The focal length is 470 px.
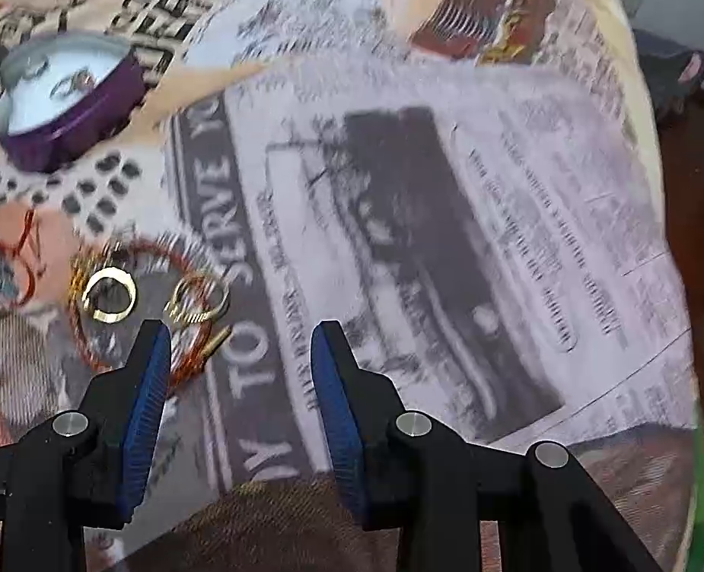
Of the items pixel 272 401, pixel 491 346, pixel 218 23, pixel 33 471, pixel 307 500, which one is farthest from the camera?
pixel 218 23

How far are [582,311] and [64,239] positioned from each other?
234 mm

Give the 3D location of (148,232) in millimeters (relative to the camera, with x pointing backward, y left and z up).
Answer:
(-175, 81, 21)

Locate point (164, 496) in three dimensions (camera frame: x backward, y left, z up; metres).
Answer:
(-0.118, 0.049, -0.062)

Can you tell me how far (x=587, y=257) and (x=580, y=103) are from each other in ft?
0.45

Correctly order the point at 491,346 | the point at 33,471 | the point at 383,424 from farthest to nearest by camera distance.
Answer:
the point at 491,346 → the point at 383,424 → the point at 33,471

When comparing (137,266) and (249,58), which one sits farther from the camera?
(249,58)

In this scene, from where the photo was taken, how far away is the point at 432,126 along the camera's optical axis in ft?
0.79

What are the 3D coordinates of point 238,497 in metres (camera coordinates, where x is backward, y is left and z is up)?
(-0.122, 0.029, -0.061)

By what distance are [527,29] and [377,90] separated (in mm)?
253

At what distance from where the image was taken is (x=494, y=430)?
16.3 cm

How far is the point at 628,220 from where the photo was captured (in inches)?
9.54

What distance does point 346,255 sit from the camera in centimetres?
19.2

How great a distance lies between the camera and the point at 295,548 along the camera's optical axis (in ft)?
0.39

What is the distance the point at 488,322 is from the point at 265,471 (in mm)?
112

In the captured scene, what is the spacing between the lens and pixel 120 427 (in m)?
0.07

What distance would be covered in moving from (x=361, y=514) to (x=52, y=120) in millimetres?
239

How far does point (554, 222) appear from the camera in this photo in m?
0.23

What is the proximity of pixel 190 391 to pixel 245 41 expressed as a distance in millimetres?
241

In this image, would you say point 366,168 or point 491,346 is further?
point 366,168

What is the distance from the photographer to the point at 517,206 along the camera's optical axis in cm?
23.2

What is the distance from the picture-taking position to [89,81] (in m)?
0.22
